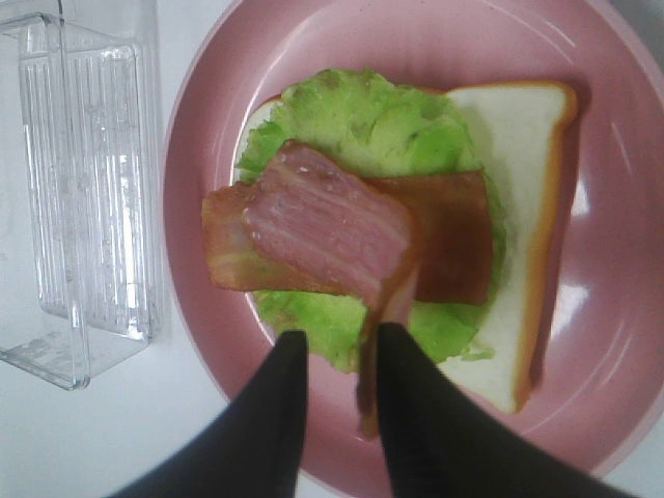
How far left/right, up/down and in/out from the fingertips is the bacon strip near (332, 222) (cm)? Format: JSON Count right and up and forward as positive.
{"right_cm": -0.3, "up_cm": 1.3, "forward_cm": 8.2}

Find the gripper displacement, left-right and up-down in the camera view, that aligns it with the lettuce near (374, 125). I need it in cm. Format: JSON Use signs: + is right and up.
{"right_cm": 1.2, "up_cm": 4.8}

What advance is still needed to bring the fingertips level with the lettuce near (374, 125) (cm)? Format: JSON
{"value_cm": 8.6}

